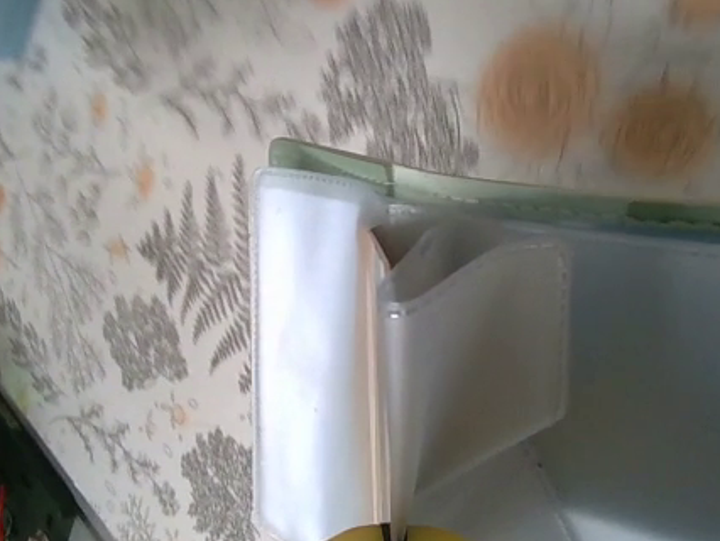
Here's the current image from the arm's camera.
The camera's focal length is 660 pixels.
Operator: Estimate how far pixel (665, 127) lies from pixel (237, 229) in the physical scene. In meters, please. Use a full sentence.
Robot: The vector from pixel (237, 229) to pixel (665, 127) has a length of 0.184 m.
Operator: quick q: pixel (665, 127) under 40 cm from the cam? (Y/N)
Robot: Y
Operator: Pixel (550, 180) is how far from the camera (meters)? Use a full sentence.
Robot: The depth of pixel (550, 180) is 0.210 m.
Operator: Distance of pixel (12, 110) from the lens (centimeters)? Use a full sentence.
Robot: Measured from the camera, pixel (12, 110) is 43.2 cm away.
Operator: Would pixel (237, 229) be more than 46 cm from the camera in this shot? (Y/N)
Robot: N
